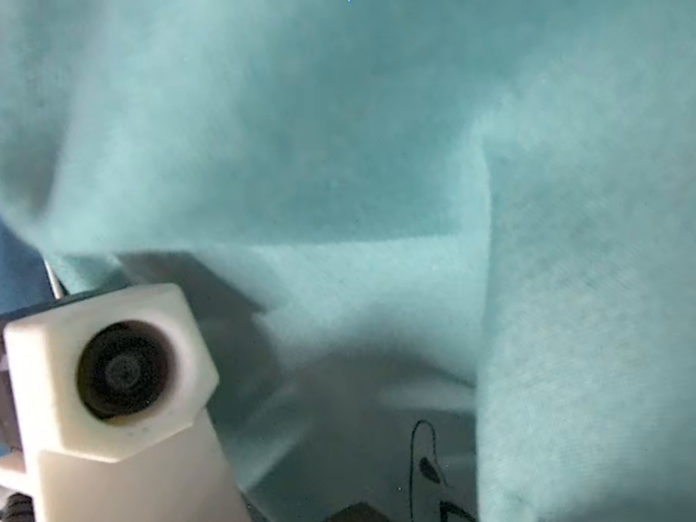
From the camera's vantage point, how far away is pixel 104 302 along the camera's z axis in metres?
0.159

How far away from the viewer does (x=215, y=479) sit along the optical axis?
17.2 centimetres

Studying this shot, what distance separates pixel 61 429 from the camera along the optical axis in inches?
5.95

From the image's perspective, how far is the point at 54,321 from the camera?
152 millimetres

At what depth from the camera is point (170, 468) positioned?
6.52 inches

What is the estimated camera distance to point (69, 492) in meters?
0.155

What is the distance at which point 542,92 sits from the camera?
56 mm

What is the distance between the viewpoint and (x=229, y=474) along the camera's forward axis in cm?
17.8

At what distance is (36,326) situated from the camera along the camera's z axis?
151mm
